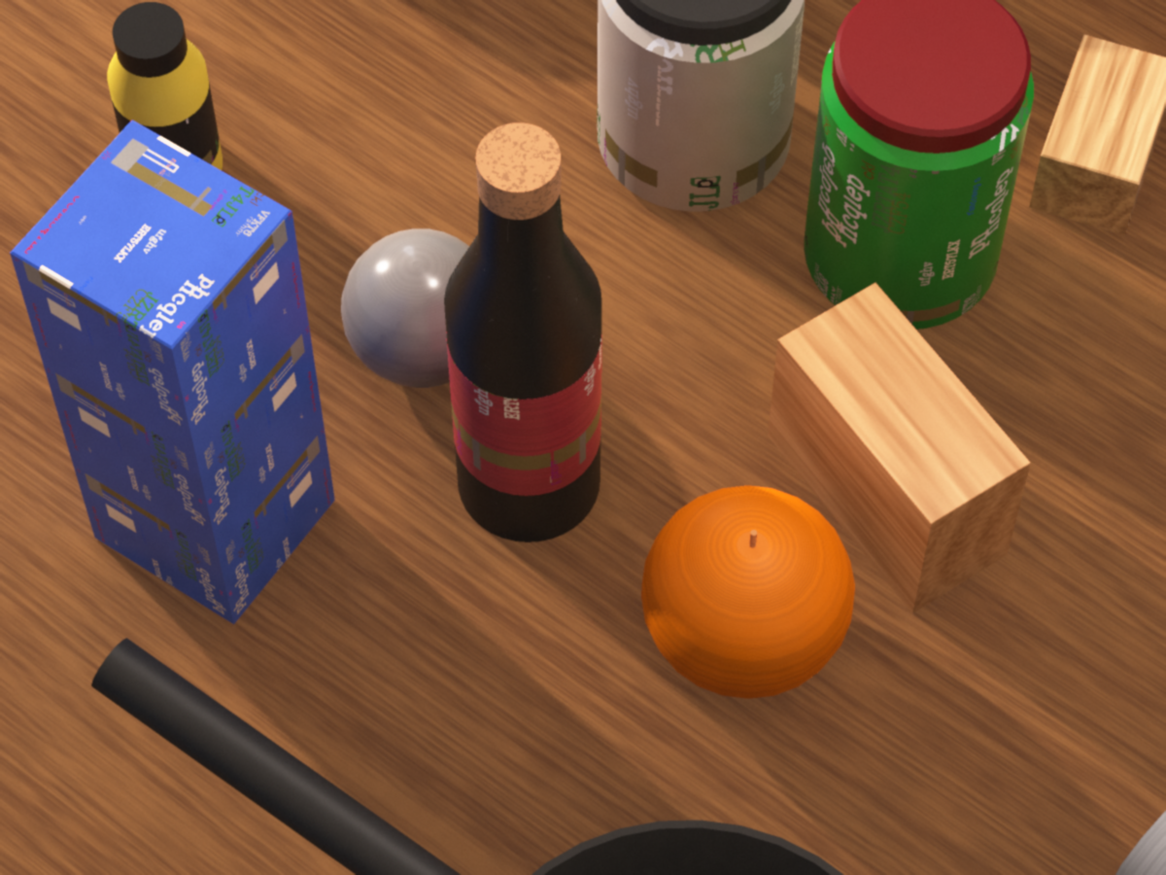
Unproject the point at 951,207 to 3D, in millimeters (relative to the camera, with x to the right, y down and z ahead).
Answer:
(149, -93, 1207)

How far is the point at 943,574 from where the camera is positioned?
120.8 cm

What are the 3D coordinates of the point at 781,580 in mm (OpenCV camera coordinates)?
(76, 55, 1146)

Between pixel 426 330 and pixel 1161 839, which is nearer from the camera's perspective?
pixel 1161 839

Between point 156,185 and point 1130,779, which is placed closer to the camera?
point 156,185

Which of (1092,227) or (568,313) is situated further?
(1092,227)

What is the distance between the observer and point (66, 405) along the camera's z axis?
3.744 ft

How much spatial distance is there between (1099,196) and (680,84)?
0.650 feet

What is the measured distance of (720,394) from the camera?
127.6 centimetres

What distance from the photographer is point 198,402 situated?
107.9cm

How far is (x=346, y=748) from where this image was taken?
1.193 m

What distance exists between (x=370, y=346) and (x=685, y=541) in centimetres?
16.8

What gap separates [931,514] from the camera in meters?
1.159

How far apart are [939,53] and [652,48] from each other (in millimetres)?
120

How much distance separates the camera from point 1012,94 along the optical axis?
1.177 metres

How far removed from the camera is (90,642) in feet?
3.993

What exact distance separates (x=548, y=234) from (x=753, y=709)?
23.4 cm
